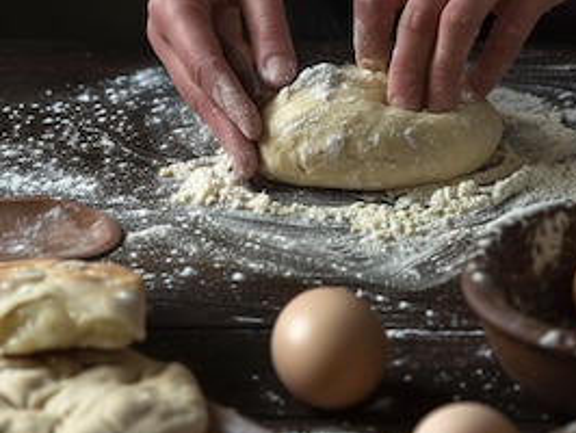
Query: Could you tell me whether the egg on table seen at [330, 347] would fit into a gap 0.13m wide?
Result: yes
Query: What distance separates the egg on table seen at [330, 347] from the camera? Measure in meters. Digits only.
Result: 1.27
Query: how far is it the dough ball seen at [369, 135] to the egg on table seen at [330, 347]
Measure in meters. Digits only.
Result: 0.30
